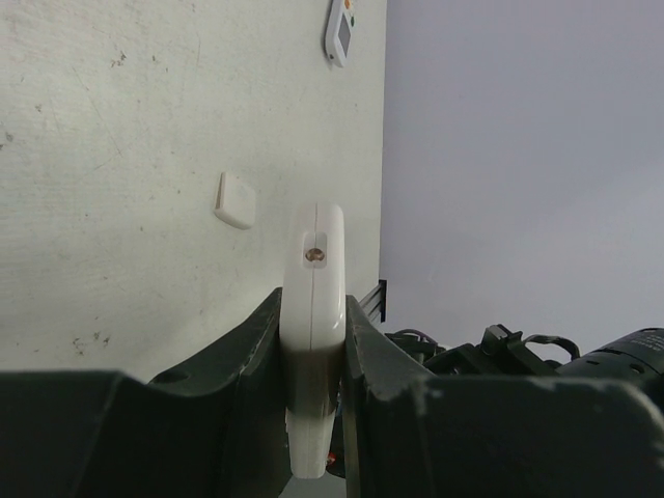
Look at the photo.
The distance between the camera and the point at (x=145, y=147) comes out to 9.4 inches.
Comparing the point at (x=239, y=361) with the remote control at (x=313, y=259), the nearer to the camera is the point at (x=239, y=361).
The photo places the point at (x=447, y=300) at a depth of 32.4 inches.
